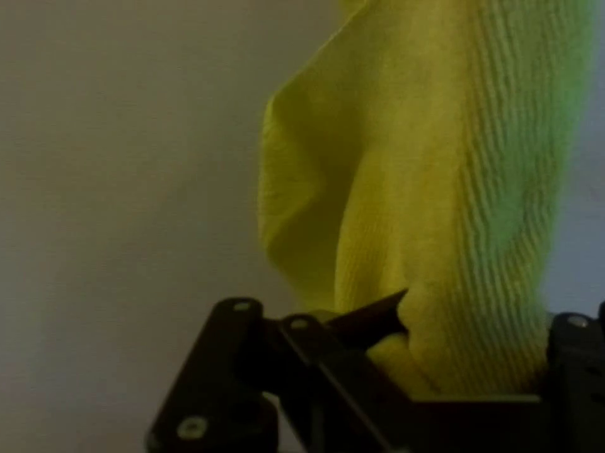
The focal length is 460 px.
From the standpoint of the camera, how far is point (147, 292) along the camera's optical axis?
302 mm

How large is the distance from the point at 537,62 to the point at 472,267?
0.051 m

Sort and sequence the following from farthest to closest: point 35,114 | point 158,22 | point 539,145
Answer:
point 35,114, point 158,22, point 539,145

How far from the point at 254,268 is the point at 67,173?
128mm

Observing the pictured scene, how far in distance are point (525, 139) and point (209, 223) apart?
20.1 centimetres

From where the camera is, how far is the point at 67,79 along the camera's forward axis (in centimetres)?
27.0

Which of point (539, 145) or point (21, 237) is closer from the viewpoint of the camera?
point (539, 145)

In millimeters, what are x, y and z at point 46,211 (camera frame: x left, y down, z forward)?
(161, -9, 302)

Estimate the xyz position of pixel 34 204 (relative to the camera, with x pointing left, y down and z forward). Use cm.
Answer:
(16.8, -1.4, 30.2)

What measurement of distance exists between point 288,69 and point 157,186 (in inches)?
4.10

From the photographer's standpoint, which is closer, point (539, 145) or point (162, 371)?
point (539, 145)

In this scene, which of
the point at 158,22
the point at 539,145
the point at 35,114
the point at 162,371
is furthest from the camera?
the point at 162,371

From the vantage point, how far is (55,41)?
0.868 ft

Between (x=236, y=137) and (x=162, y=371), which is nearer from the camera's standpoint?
(x=236, y=137)

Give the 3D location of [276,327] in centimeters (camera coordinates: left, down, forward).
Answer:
(0.7, 2.7, 12.5)

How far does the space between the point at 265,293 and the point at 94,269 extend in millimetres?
115

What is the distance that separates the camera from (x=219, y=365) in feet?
0.343

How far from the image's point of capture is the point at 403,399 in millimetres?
86

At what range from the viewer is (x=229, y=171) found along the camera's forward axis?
0.264m

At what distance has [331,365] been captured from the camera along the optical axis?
9.7 centimetres

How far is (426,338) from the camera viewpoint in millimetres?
119

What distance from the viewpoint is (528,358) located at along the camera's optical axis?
0.375ft
